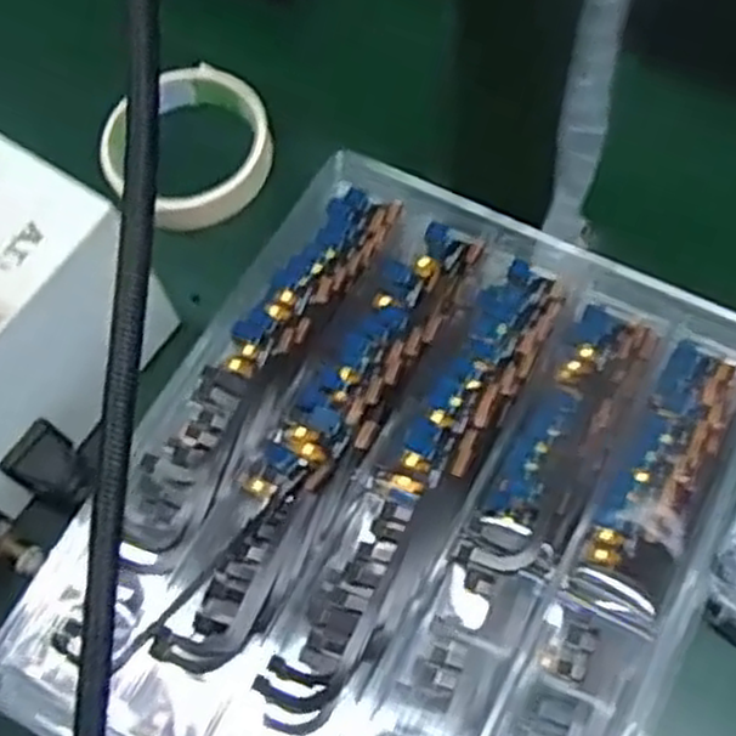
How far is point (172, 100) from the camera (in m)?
0.474
